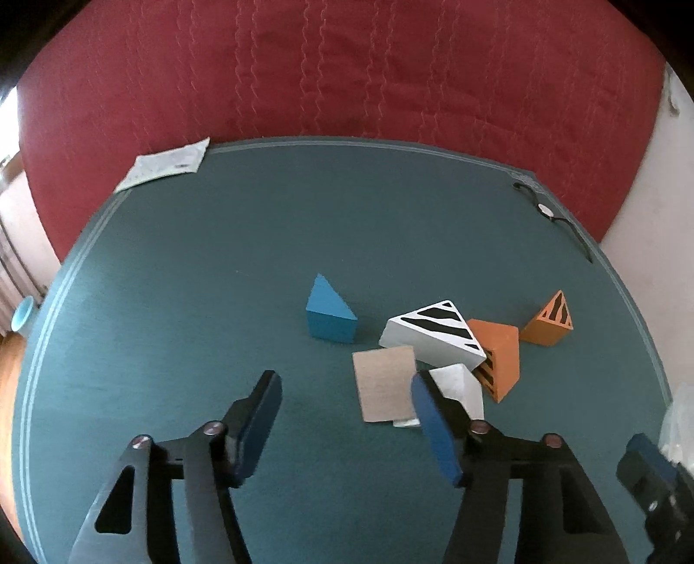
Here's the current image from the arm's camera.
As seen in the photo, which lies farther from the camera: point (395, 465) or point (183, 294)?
Farther: point (183, 294)
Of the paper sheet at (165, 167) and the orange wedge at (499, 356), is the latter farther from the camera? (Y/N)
N
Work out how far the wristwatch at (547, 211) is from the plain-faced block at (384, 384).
My estimate is 38.9 cm.
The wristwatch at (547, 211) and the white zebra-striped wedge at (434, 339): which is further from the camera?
The wristwatch, it's more distant.
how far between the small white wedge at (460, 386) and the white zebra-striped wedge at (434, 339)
They're about 2.9 cm apart.
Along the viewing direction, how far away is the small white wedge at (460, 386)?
Its depth is about 11.8 cm.
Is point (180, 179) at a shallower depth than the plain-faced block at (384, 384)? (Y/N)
N
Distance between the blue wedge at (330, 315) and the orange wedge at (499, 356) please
Approximately 9.9 cm.
